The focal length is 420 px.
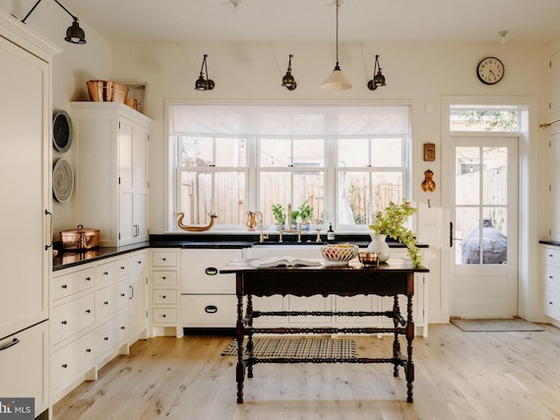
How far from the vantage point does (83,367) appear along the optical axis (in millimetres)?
3087

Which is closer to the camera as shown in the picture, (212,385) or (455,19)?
(212,385)

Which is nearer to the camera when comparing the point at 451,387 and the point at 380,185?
the point at 451,387

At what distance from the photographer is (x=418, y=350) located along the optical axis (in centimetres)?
392

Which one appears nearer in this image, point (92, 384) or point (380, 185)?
point (92, 384)

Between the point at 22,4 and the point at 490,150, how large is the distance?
4902 mm

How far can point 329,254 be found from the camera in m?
3.02

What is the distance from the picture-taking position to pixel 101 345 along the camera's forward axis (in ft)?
11.1

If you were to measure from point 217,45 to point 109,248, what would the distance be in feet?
8.43

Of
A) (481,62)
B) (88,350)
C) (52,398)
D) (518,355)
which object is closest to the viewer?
(52,398)

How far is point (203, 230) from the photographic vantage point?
4.86 meters

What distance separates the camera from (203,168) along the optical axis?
5011 mm

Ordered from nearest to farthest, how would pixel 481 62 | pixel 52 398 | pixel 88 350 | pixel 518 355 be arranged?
pixel 52 398, pixel 88 350, pixel 518 355, pixel 481 62

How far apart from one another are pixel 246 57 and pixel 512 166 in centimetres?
337

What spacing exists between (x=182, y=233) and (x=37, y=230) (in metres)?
2.53

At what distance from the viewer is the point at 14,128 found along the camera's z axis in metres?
2.13

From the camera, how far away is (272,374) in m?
3.37

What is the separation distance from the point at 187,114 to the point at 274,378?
3.06 meters

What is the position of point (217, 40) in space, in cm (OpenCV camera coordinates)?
(-71, -191, 478)

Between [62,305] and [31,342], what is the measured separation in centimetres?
58

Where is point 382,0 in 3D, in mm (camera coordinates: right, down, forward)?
(925, -1895, 3821)

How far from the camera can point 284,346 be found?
399 centimetres

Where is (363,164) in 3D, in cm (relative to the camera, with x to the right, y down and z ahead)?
(99, -54, 500)
